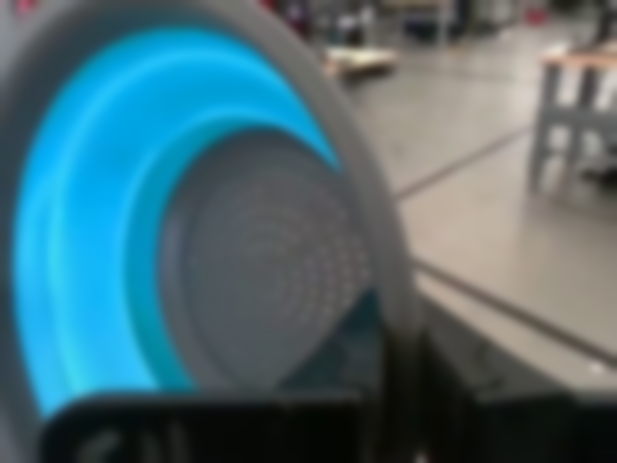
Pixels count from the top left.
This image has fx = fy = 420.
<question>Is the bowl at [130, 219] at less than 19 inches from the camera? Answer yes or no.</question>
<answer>yes</answer>
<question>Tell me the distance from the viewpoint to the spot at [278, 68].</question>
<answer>3.7 inches</answer>
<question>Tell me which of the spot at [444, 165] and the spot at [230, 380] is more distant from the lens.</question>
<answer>the spot at [444, 165]</answer>
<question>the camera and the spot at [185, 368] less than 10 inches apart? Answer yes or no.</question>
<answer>yes</answer>
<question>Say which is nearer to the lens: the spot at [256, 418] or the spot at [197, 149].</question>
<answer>the spot at [256, 418]</answer>
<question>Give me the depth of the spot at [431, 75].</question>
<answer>194.8 inches</answer>
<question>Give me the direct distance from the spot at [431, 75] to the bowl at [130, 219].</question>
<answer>211.2 inches</answer>
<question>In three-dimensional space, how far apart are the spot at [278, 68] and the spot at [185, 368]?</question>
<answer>5.5 inches</answer>
